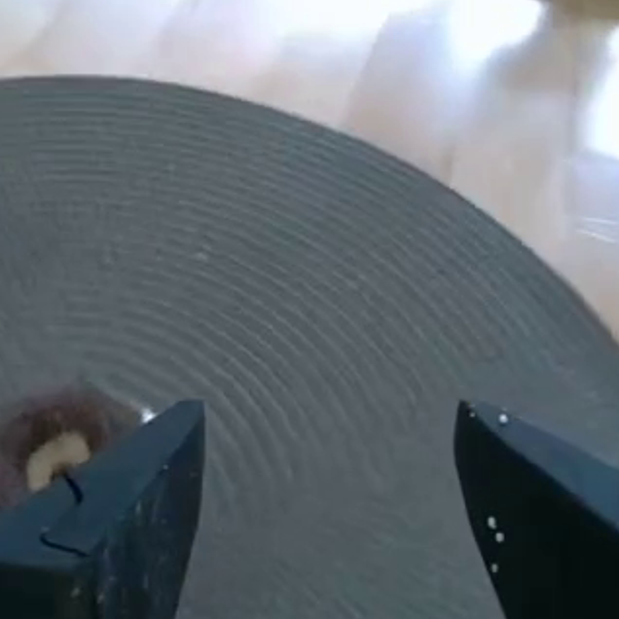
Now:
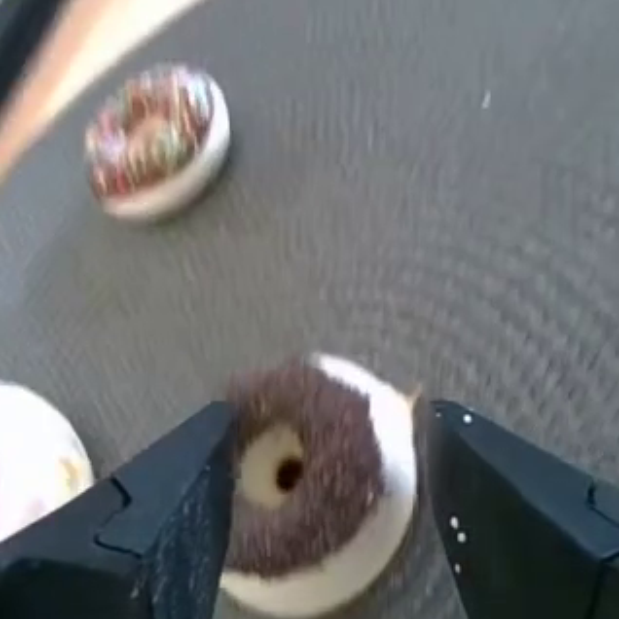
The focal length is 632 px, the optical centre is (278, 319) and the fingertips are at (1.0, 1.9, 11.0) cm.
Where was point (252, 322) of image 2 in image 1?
out of view
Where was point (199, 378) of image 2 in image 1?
out of view
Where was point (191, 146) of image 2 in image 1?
out of view
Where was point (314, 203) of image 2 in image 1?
[50, 296]
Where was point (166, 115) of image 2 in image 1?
out of view
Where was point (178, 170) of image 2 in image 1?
out of view
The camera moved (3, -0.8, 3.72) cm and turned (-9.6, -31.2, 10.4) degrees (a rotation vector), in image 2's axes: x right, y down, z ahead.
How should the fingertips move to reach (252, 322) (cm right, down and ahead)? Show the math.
Same point in image 1: out of view, so can't triangulate
Estimated depth ~ 17.6 cm
Right of the camera = (x - centre x) * depth / focal length = (252 - 278) * 17.6 / 632 = -0.7 cm
Down from the camera = (y - centre y) * depth / focal length = (322 - 319) * 17.6 / 632 = 0.1 cm
From the fingertips = (right, down, depth) - fingertips = (-0.7, 0.1, 17.6) - (1.0, 1.9, 11.0) = (-1.7, -1.8, 6.6) cm
Between the fingers? no
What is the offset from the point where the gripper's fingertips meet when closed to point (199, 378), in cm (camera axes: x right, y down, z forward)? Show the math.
Same point in image 1: out of view, so can't triangulate
Estimated depth ~ 17.6 cm
Right of the camera = (x - centre x) * depth / focal length = (199 - 278) * 17.6 / 632 = -2.2 cm
Down from the camera = (y - centre y) * depth / focal length = (378 - 319) * 17.6 / 632 = 1.6 cm
From the fingertips = (right, down, depth) - fingertips = (-2.2, 1.6, 17.6) - (1.0, 1.9, 11.0) = (-3.2, -0.3, 6.6) cm
Between the fingers? no
